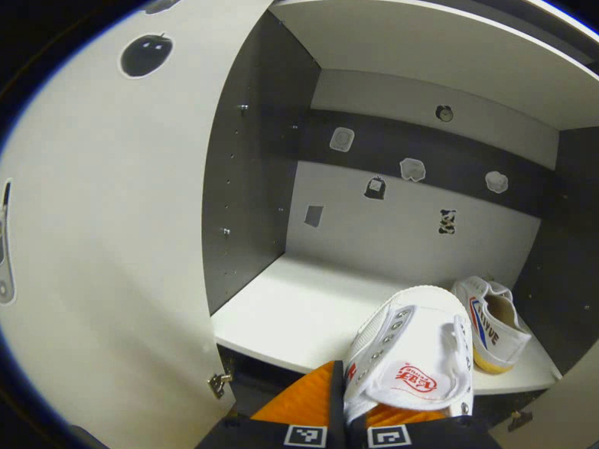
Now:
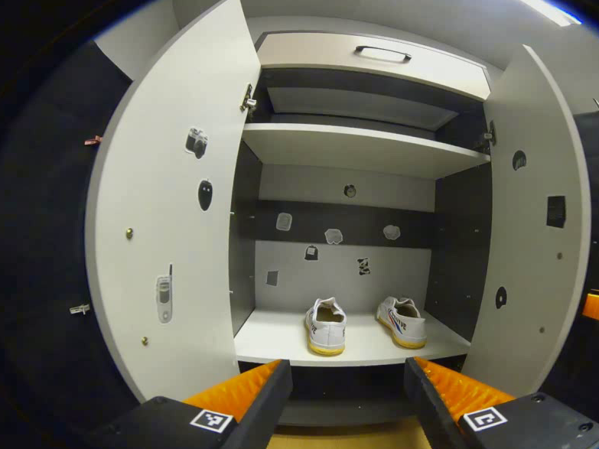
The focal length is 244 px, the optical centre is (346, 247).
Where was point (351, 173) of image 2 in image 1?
[449, 92]
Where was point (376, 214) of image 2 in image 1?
[478, 152]
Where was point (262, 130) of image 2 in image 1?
[315, 2]
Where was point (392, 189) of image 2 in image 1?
[504, 123]
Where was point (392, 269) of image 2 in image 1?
[485, 235]
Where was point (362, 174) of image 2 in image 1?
[464, 96]
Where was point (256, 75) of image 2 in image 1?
out of view
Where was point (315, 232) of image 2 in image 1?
[386, 161]
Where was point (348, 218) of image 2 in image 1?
[437, 149]
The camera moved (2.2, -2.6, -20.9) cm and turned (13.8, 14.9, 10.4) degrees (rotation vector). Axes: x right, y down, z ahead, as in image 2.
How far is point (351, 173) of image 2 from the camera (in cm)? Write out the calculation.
Match in image 1: (449, 92)
Lens distortion: too large to triangulate
Depth ≈ 64.2 cm
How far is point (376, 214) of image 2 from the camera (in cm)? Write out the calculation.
Match in image 1: (478, 152)
Lens distortion: too large to triangulate
Depth ≈ 66.4 cm
